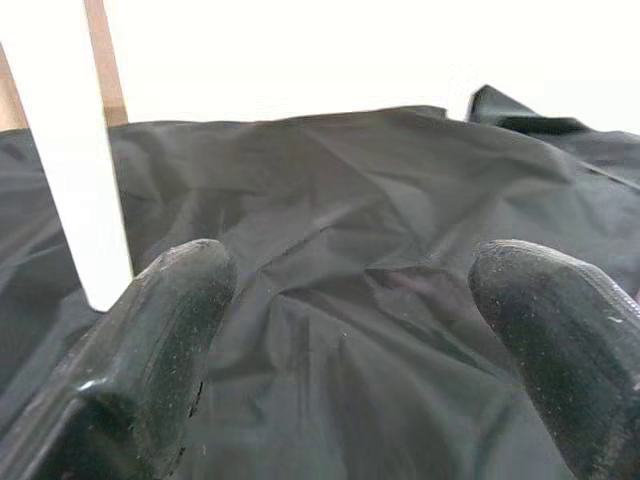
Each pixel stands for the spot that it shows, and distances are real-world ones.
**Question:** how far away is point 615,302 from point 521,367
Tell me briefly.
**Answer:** About 2.5 cm.

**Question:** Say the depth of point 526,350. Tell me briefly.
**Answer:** Point 526,350 sits about 7.9 cm away.

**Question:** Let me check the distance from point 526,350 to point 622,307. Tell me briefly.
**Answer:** Roughly 2.1 cm in a straight line.

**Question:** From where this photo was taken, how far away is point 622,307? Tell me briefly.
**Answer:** Estimated at 6.2 cm.

